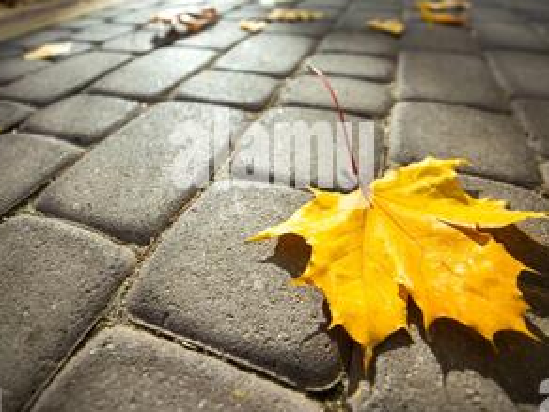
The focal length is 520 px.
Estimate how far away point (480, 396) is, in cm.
20.9
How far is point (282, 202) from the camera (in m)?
0.313
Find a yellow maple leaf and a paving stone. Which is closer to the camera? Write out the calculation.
Yellow maple leaf: at (408, 256), depth ~ 24.6 cm
Paving stone: at (166, 399), depth ~ 21.0 cm
Depths: 21.0 < 24.6
Closer to the camera: paving stone
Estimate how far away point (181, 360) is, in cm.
22.3
